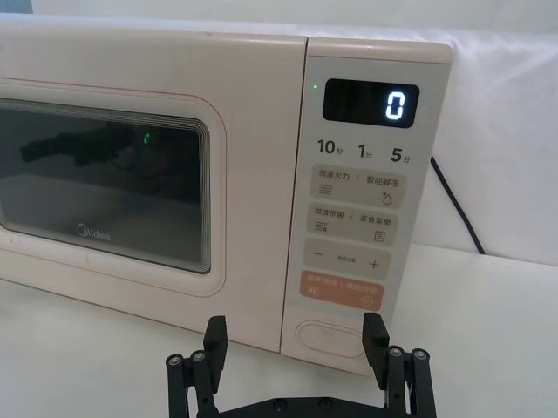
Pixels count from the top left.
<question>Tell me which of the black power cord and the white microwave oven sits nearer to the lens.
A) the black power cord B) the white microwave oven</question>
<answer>B</answer>
